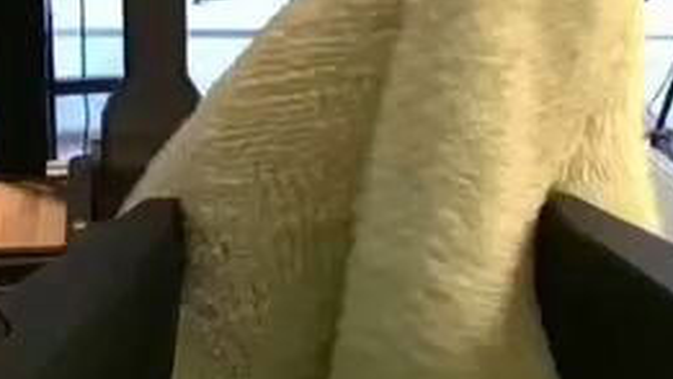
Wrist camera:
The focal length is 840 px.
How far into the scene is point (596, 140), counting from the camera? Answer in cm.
10.0 centimeters

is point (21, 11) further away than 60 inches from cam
No

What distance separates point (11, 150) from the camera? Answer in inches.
38.8 inches

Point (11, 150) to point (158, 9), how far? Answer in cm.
54.8 centimeters

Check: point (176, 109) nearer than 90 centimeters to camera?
Yes

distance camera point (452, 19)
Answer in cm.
9.2 centimeters

